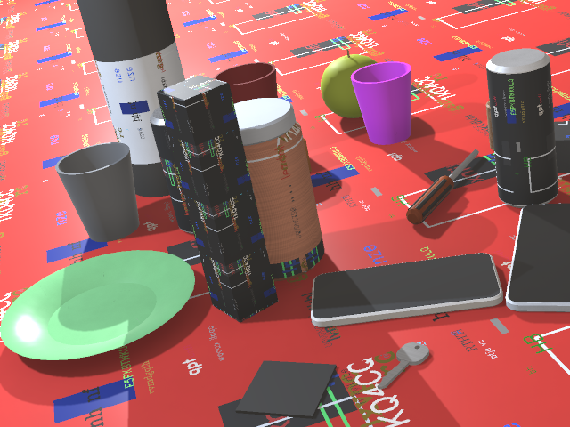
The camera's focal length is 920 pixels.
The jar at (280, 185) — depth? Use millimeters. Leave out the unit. 749
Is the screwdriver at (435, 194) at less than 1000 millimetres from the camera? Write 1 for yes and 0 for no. 1
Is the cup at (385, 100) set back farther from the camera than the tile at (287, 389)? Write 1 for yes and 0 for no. 1
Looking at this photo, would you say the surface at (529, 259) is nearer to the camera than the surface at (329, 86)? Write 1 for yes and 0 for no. 1
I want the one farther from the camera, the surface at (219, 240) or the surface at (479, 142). surface at (479, 142)
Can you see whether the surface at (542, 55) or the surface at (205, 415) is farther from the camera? surface at (542, 55)
